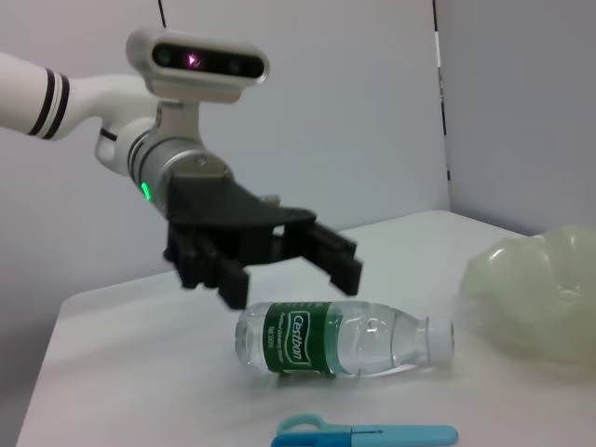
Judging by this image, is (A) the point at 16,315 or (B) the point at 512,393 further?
(A) the point at 16,315

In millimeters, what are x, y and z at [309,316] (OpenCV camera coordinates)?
(4, 75, 461)

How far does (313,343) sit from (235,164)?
1.501 ft

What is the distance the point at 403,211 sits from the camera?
36.93 inches

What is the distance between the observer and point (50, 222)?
0.808 metres

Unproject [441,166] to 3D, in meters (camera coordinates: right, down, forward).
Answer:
(0.227, -0.097, 0.931)

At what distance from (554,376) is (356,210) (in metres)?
0.521

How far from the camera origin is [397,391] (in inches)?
17.34

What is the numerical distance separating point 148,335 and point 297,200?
13.75 inches

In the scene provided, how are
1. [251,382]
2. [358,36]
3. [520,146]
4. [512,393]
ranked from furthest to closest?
1. [358,36]
2. [520,146]
3. [251,382]
4. [512,393]

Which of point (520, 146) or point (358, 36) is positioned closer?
point (520, 146)

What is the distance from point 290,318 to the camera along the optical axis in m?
0.465

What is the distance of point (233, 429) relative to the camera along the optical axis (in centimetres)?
42.6

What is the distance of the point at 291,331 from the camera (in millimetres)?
458

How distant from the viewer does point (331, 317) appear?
457mm

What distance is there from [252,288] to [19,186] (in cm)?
36.1

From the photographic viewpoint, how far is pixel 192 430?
1.423 feet

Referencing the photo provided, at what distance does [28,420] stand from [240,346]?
195mm

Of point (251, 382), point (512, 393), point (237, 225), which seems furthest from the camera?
point (251, 382)

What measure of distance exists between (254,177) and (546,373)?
0.538 m

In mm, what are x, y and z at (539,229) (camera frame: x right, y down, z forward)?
(306, 6, 739)

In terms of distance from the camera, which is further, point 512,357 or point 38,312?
point 38,312

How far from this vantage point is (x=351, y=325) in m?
0.452
